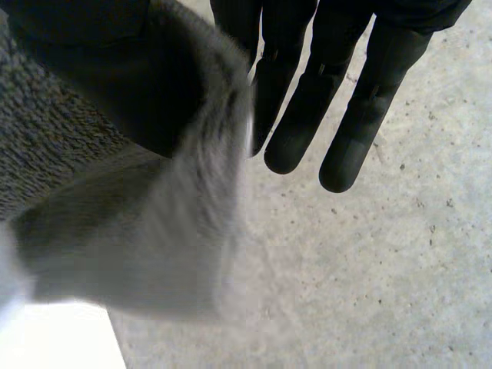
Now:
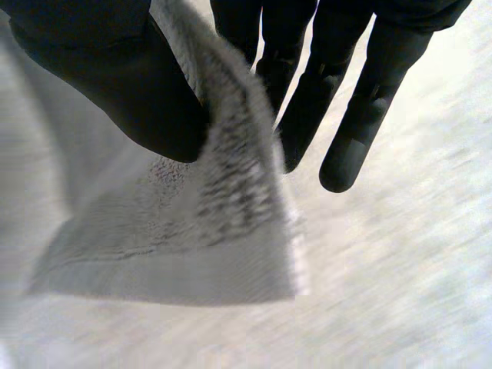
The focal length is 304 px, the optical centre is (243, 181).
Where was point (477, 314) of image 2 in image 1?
out of view
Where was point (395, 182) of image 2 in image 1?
[479, 189]
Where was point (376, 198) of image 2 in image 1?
[454, 203]
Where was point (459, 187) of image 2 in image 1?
out of view
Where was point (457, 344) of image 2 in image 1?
out of view
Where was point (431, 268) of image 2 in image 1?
out of view
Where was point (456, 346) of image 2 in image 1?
out of view
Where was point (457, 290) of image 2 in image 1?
out of view
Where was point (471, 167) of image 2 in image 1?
out of view
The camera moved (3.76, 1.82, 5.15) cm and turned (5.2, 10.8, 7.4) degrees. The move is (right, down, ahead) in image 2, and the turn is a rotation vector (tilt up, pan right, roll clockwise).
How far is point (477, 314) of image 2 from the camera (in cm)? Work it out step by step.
Match in image 1: out of view, so can't triangulate
Depth by eye ≈ 55.2 cm
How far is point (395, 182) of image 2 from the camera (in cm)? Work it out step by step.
Match in image 1: (479, 189)
Lens distortion: small
With the camera's turn undone = (479, 189) rotated by (-5.2, -10.8, -7.4) degrees = (399, 191)
Shift in y = 191 − 182 = 9 px, too small to triangulate
Depth by eye ≈ 57.0 cm
